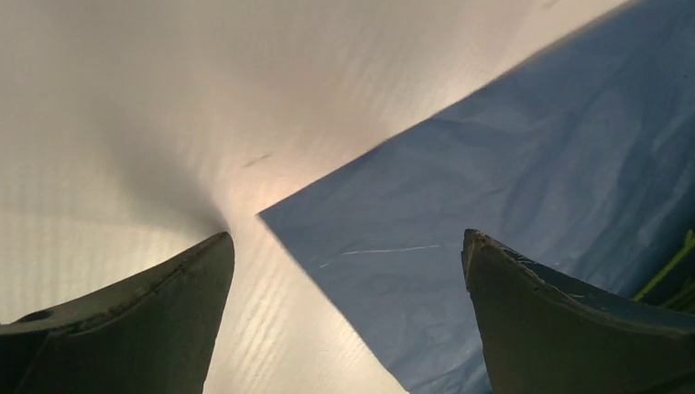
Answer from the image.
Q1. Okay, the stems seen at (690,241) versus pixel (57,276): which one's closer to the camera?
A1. Pixel (57,276).

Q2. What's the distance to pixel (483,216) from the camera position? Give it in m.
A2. 0.193 m.

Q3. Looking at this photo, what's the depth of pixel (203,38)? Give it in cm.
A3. 10.6 cm.

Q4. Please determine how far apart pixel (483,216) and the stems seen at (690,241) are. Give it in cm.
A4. 21.3 cm.

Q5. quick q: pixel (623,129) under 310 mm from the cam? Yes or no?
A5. Yes.

